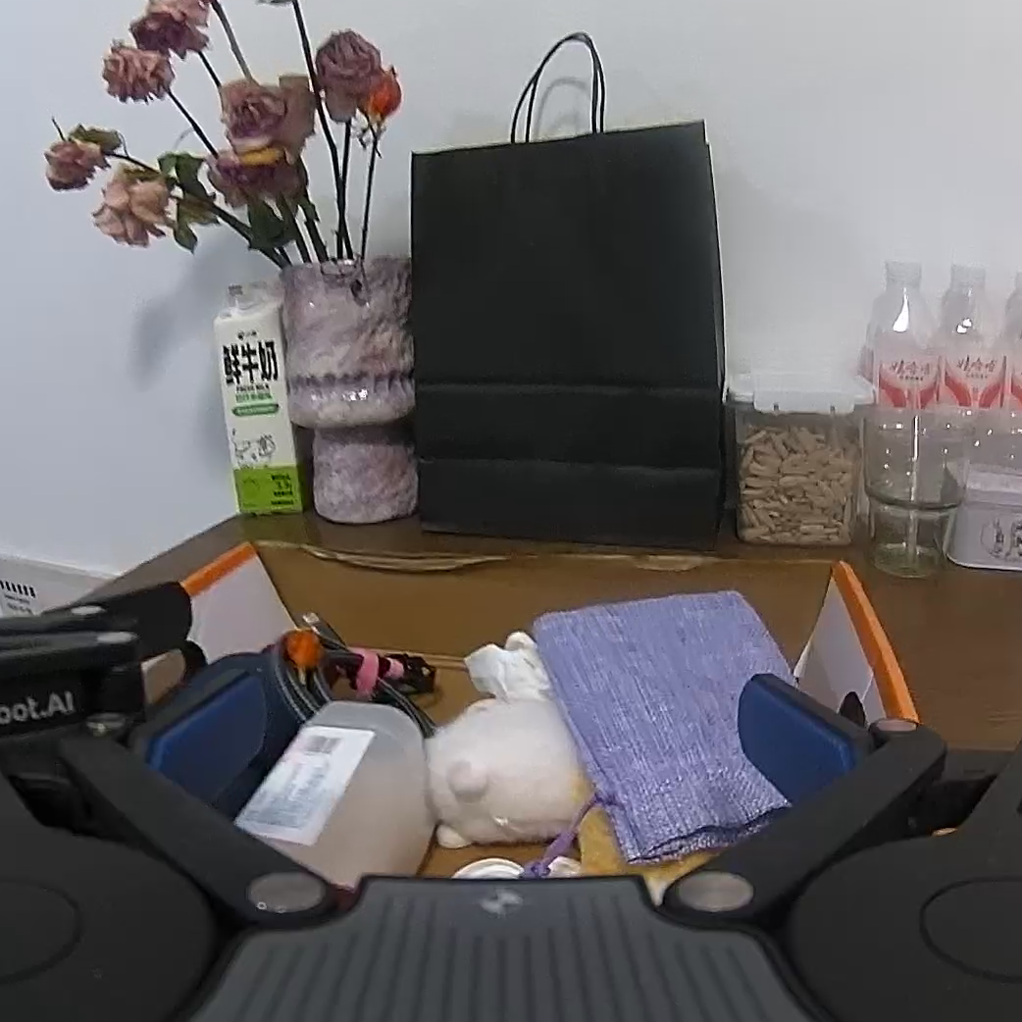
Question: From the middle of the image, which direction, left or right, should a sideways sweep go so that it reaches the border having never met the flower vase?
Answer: right

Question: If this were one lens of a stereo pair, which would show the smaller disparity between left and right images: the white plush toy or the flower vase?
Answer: the flower vase

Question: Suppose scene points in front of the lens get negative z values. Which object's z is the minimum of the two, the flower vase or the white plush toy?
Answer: the flower vase

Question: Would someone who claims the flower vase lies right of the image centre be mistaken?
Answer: yes

